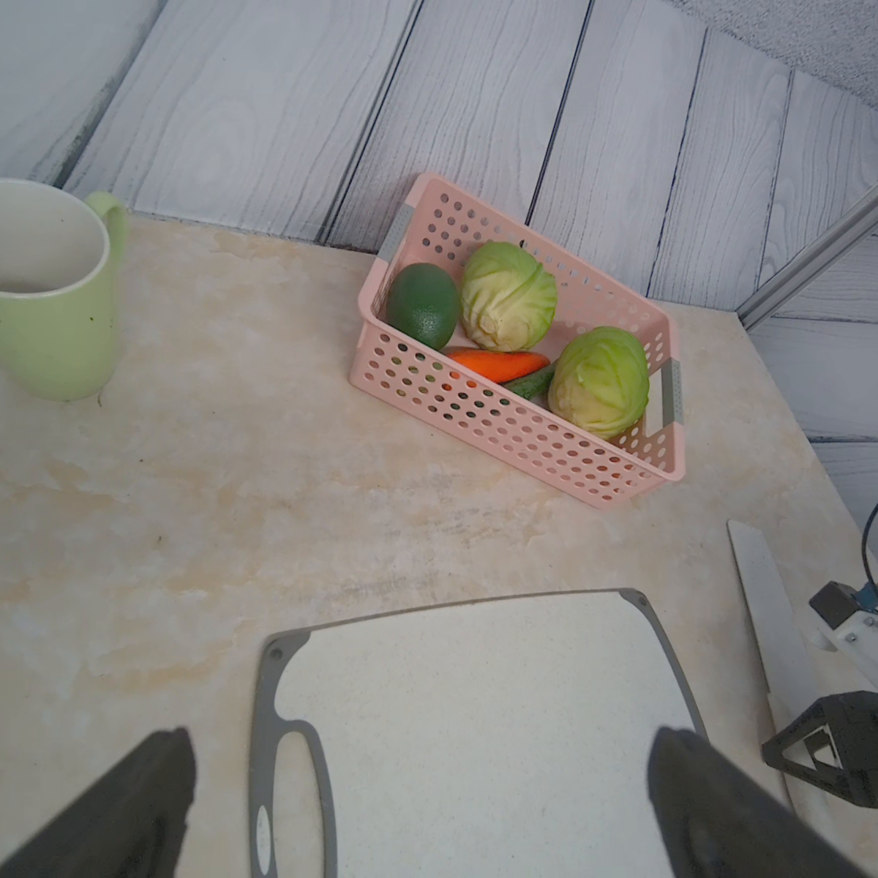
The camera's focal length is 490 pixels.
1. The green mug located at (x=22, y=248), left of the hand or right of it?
My answer: left.
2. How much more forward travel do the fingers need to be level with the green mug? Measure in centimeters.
Around 24.2 centimetres to go.
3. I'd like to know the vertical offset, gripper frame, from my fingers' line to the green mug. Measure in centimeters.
I'd say 6.1 centimetres up.
